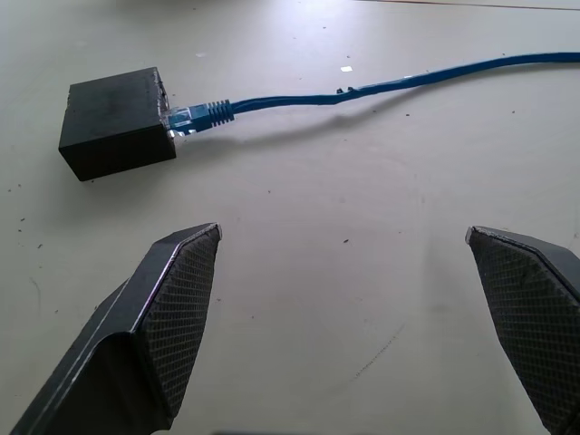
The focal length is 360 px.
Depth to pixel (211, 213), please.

Approximately 14.0 centimetres.

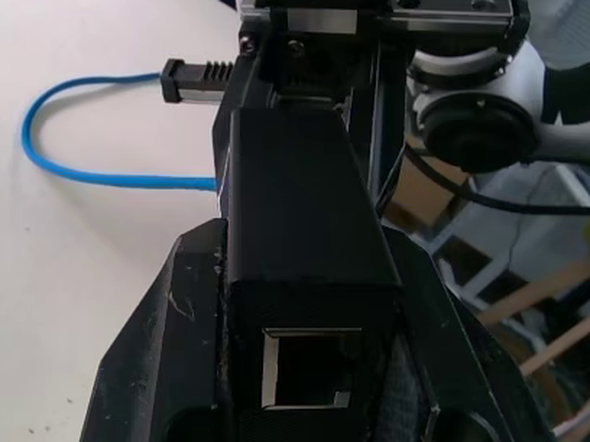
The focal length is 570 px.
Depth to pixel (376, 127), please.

Approximately 13.3 centimetres.

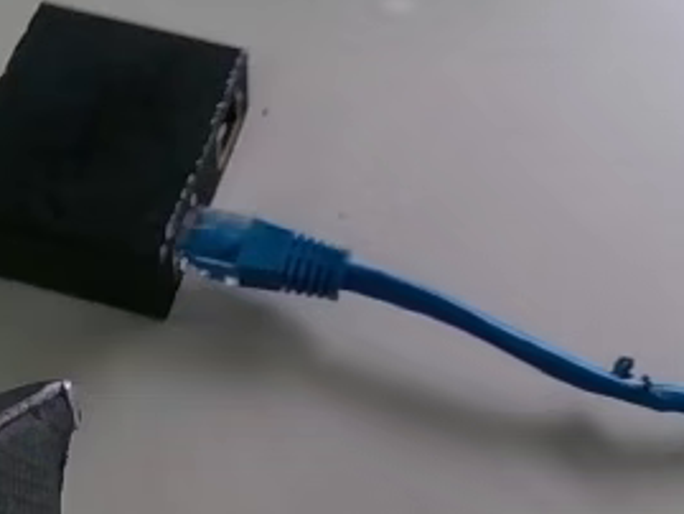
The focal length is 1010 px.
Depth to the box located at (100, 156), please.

Approximately 18.6 centimetres.

